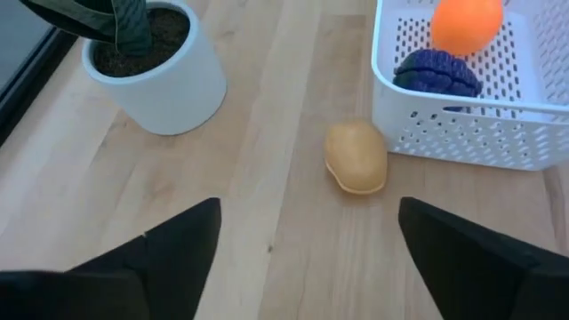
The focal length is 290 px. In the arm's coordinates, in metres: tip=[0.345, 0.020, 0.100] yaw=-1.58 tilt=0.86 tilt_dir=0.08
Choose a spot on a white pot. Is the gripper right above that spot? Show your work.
White pot: pixel (160, 79)
Where the gripper would land: (318, 264)
Error right in the image ≈ -0.109 m
Error up in the image ≈ 0.123 m
Image right, in the arm's axes = (cos(yaw), sin(yaw)) = (cos(-1.58), sin(-1.58)) = (-0.009, -1.000)
Image up, in the arm's axes = (-sin(yaw), cos(yaw)) = (1.000, -0.009)
Move = error right * image right + error up * image up = -0.109 * (-0.009, -1.000) + 0.123 * (1.000, -0.009) = (0.124, 0.108) m
New position = tip + move = (0.345, 0.020) + (0.124, 0.108) = (0.469, 0.128) m
Distance to move = sqrt(0.124^2 + 0.108^2) = 0.164 m
Lined up (within 0.02 m)? 0.164 >= 0.02, so no
